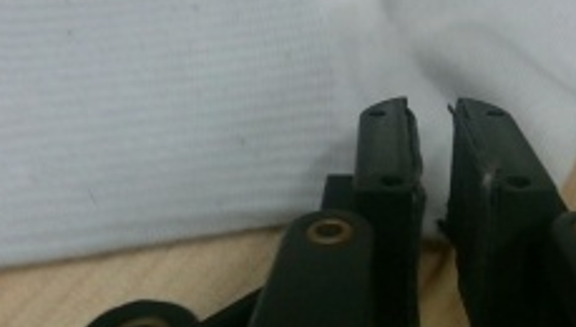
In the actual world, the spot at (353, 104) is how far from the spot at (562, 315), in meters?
~0.068 m
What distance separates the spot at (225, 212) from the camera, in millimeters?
121 mm or so.
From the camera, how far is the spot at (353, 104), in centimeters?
That's 12.2 cm.
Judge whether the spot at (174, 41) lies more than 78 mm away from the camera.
Yes.
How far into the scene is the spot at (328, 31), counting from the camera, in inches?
Close to 5.1 in.
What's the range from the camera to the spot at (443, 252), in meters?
0.099 m or so.
